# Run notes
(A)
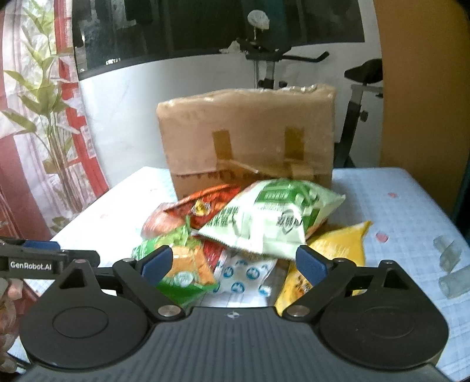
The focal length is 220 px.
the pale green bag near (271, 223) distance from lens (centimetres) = 21
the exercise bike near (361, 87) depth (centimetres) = 79
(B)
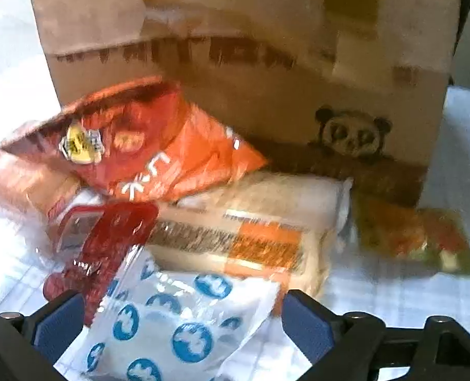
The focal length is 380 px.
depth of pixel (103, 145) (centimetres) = 19
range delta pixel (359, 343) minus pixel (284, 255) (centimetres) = -11
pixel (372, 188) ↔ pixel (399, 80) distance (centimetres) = 8
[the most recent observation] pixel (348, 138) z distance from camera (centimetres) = 23
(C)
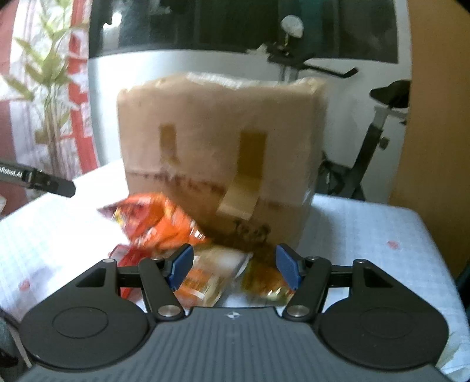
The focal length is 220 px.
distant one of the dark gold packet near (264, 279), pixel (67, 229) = pixel (67, 229)
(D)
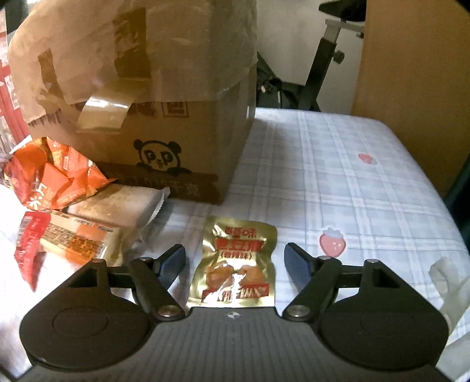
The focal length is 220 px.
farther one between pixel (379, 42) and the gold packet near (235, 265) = pixel (379, 42)
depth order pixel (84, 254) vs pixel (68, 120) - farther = pixel (68, 120)
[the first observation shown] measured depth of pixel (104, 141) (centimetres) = 109
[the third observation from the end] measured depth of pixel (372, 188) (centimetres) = 25
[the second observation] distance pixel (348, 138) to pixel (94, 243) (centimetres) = 16
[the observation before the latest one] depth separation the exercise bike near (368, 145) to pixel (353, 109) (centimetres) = 26
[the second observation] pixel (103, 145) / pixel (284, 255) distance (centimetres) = 11
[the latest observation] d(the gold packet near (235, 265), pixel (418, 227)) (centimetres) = 20
